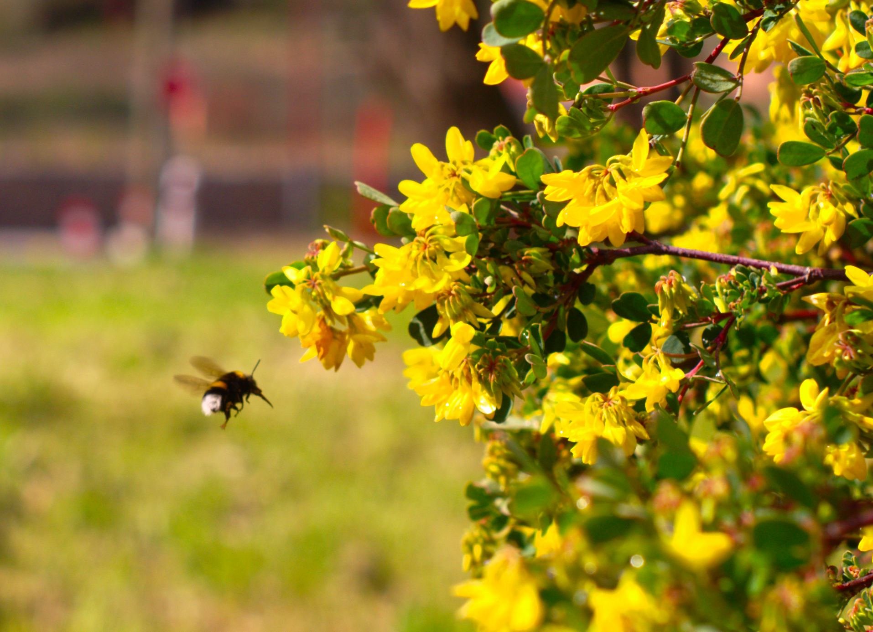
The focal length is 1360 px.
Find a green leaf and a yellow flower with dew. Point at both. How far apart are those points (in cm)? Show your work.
Green leaf: pixel (596, 51), depth ≈ 30.4 cm
Yellow flower with dew: pixel (610, 194), depth ≈ 31.4 cm
Difference across the image ≈ 3.1 cm
Depth difference = 31.4 − 30.4 = 1.0 cm
Total distance = √(difference across the image² + depth difference²) = √(3.1² + 1.0²) = 3.3 cm
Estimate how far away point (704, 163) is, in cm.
43.7
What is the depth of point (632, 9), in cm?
30.9
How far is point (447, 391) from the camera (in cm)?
32.6
